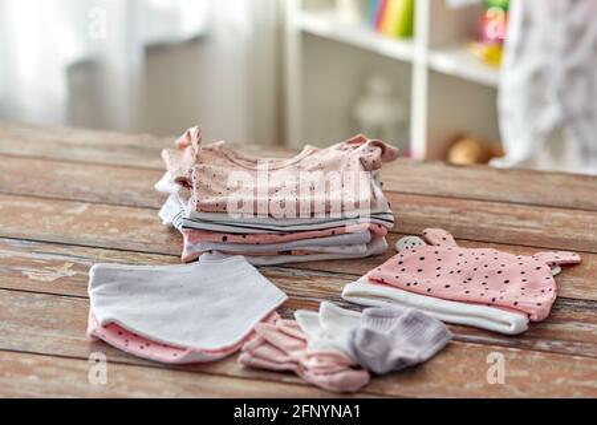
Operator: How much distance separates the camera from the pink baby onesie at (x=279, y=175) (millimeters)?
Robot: 1786 mm.
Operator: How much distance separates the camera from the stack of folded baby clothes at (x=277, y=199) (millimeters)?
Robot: 1720 mm.
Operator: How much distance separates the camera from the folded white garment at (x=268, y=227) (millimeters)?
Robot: 1711 mm.
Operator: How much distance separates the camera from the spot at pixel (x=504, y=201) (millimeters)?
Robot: 1897 mm.
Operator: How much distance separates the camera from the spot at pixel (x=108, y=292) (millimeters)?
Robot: 1625 mm.
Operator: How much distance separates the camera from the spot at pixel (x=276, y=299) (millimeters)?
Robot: 1630 mm.
